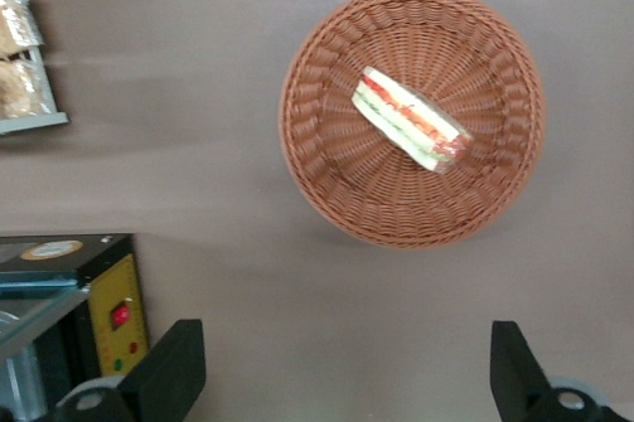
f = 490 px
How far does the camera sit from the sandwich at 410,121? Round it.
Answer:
Estimated at 0.50 meters.
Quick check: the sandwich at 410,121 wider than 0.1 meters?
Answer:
No
